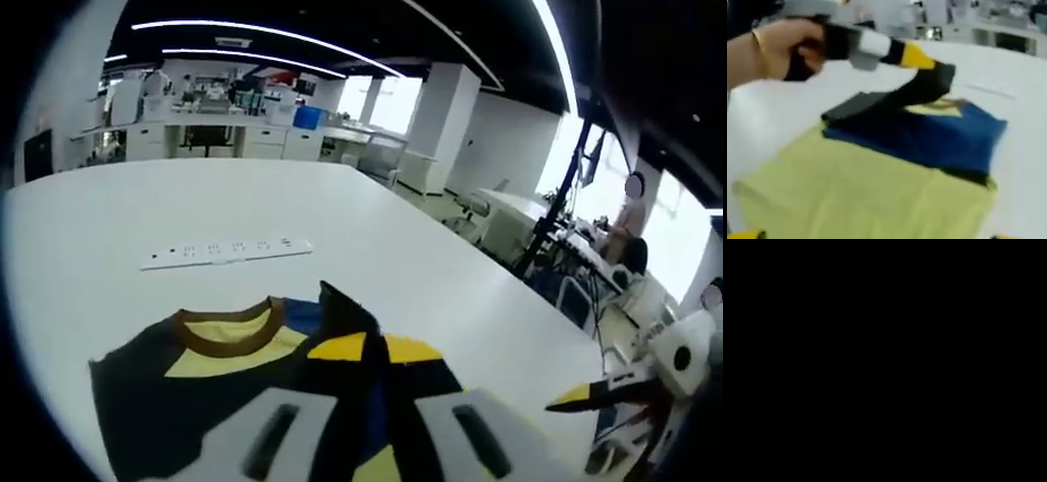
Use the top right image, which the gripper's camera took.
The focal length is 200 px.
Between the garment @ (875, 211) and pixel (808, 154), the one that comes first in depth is the garment @ (875, 211).
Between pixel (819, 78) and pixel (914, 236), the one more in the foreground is pixel (914, 236).
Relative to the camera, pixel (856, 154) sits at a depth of 302 millimeters.
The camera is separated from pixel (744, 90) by 927 millimeters.
